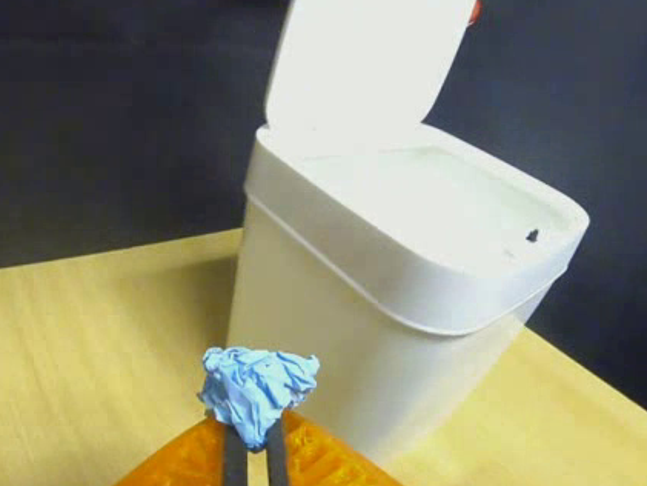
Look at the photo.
the white desktop bin at [386, 285] camera depth ... 0.268 m.
additional distance pixel [564, 149] beyond pixel [157, 25] ... 0.566 m.
sensor-to-crumpled blue paper at [255, 385] distance ... 0.134 m.
pixel [552, 213] depth from viewpoint ... 0.391 m.
farther object (pixel [120, 42] | pixel [572, 23]) ... Pixel [572, 23].
pixel [368, 146] camera distance ... 0.429 m.
